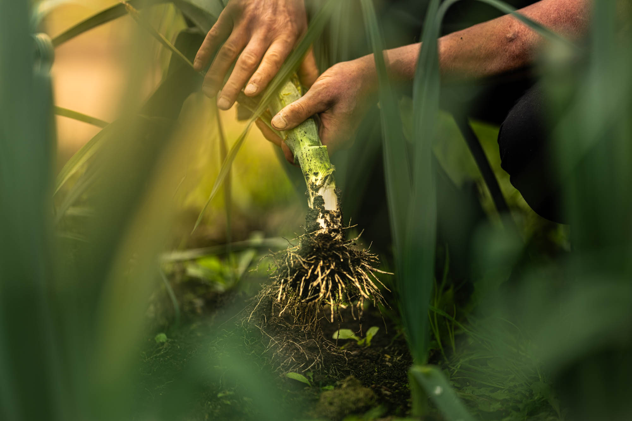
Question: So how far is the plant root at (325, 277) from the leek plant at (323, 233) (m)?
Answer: roughly 0.050 m

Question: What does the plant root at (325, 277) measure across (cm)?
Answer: About 11.9 cm.

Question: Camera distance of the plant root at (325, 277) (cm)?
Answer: 49.9 cm, roughly.

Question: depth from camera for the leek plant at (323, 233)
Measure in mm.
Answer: The leek plant at (323, 233) sits about 522 mm away.

